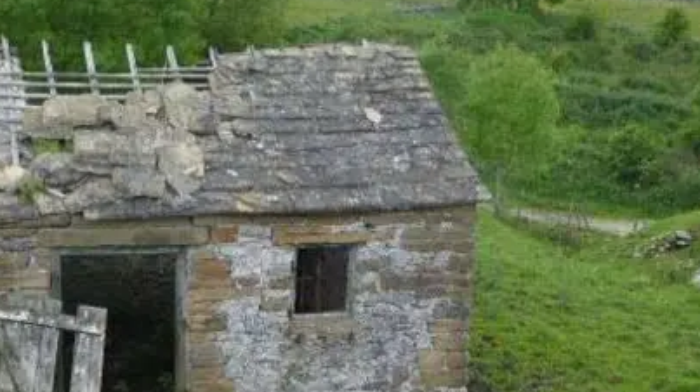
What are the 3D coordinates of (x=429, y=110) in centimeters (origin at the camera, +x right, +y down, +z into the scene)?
(100, -108, 1368)

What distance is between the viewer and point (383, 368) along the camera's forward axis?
12948mm

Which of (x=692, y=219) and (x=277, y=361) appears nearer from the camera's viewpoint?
(x=277, y=361)

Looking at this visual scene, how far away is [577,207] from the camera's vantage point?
34.6m

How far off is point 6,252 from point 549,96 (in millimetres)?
19766

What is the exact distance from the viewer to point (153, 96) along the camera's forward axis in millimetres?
12641

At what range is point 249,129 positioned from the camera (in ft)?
41.6

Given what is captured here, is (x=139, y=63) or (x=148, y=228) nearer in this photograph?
(x=148, y=228)

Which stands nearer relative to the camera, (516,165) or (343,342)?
(343,342)

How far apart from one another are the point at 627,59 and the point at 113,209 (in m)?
45.2

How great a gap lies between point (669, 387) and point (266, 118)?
7.17 metres

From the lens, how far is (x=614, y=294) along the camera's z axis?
807 inches

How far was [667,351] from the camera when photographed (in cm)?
1725

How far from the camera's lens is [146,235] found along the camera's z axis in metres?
11.7

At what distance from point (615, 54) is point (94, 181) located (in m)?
45.6

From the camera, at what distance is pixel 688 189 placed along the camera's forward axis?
35.0 meters

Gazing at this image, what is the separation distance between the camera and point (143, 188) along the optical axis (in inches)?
458

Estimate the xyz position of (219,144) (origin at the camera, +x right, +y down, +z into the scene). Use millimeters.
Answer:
(-1498, -589, 12400)

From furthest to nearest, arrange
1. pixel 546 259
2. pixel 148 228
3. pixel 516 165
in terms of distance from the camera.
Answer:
1. pixel 516 165
2. pixel 546 259
3. pixel 148 228

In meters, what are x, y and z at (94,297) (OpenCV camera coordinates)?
(-3.70, 1.47, 15.50)

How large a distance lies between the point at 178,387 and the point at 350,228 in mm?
2789

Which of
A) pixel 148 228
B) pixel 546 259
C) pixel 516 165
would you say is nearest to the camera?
pixel 148 228

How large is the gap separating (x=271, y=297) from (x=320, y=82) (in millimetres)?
3020
